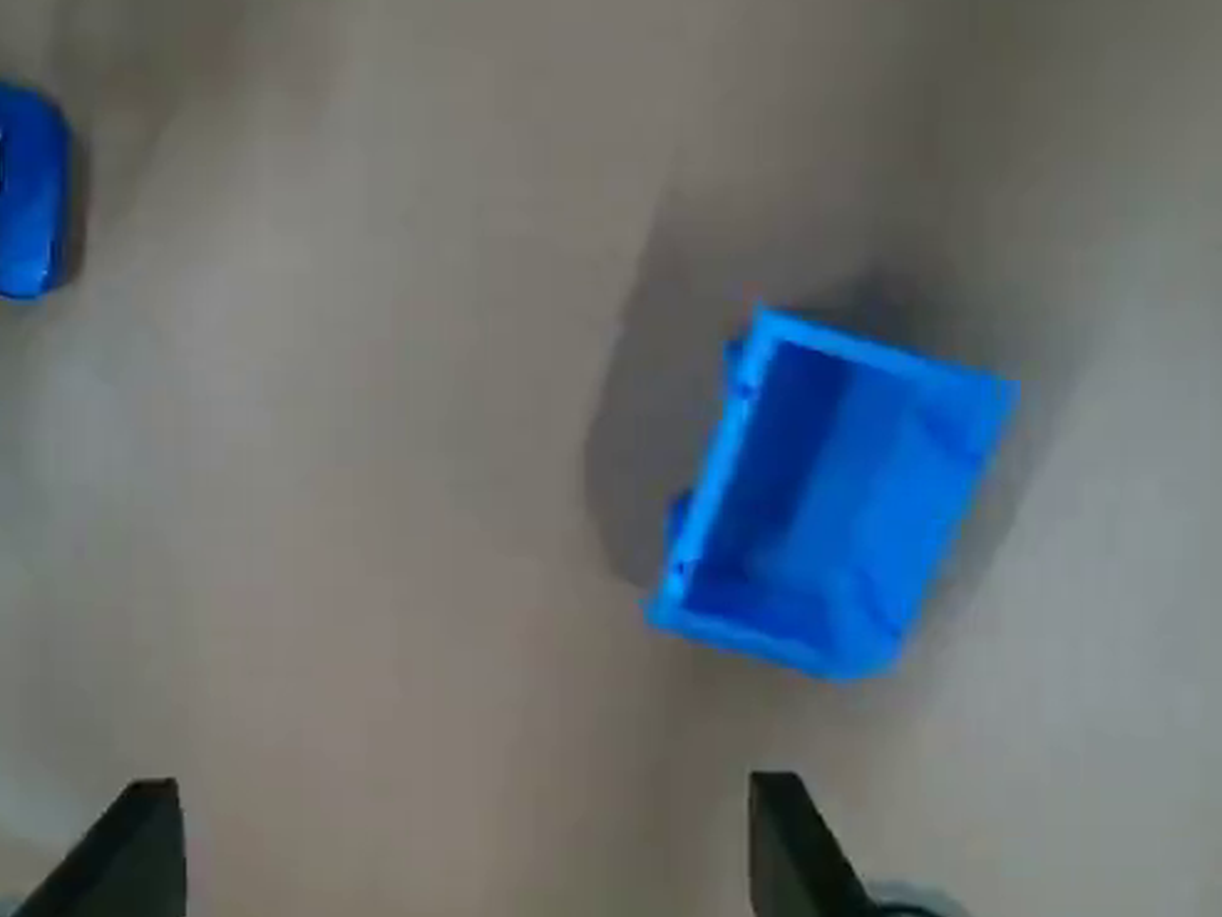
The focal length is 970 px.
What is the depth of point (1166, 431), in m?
0.467
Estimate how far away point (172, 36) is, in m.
0.484
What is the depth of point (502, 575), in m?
0.544
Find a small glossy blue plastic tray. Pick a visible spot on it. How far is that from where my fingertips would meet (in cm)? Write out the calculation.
Where the fingertips would meet: pixel (474, 781), depth ≈ 15.6 cm
Small glossy blue plastic tray: pixel (853, 446), depth ≈ 48.7 cm
Ahead = object depth - fingertip depth = 48.7 - 15.6 = 33.1 cm
Right of the fingertips ≈ 17.4 cm
Down from the fingertips ≈ -5.4 cm
Total distance = √(ahead² + right² + down²) = √(33.1² + 17.4² + (-5.4)²) = 37.8 cm
